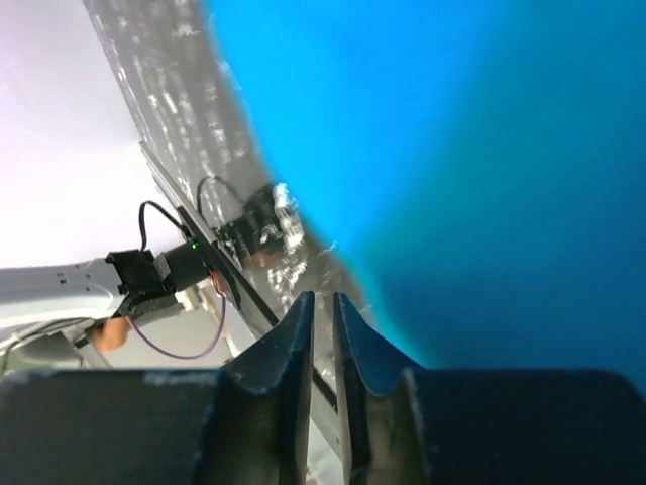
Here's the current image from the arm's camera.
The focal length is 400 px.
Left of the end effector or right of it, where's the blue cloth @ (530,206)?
Pretty sure it's right.

